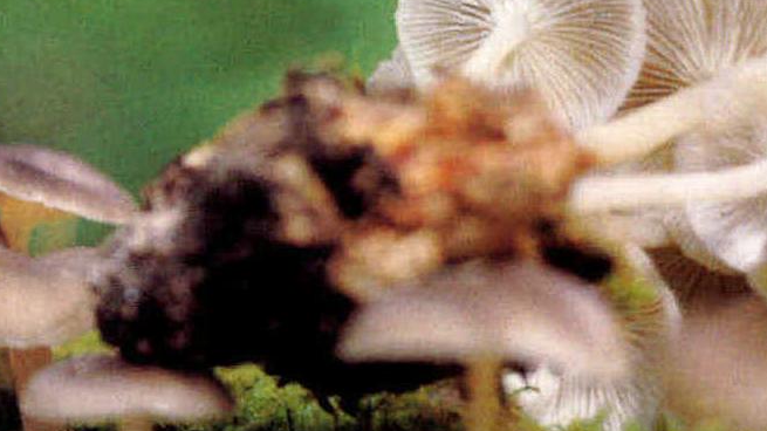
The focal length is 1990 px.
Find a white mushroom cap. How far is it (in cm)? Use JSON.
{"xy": [765, 7], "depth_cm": 24.9}
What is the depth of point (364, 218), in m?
0.211
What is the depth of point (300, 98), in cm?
21.8
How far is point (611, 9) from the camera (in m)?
0.249
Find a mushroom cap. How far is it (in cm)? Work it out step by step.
Pixel: (494, 320)
Endpoints: (354, 316), (620, 327)
Size in the image = sqrt((620 - 354)^2 + (327 - 316)^2) = 266 px
Physical size: about 2.5 cm
Distance = focal length * physical size / size in the image = 1990 * 2.5 / 266 = 18.7 cm
